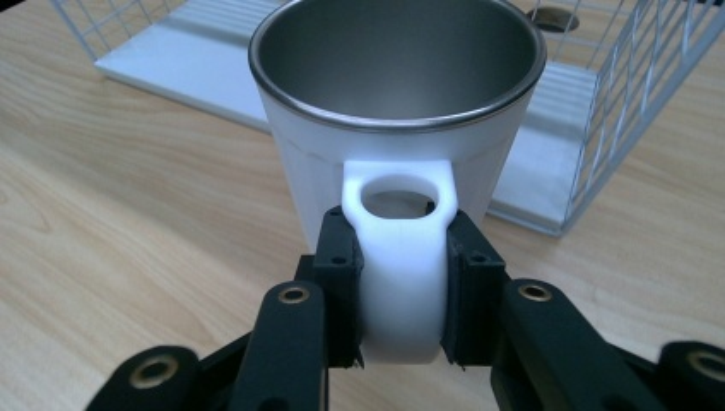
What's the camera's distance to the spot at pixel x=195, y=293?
About 8.1 in.
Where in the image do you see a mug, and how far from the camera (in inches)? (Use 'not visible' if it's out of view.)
x=397, y=129, 3.3 in
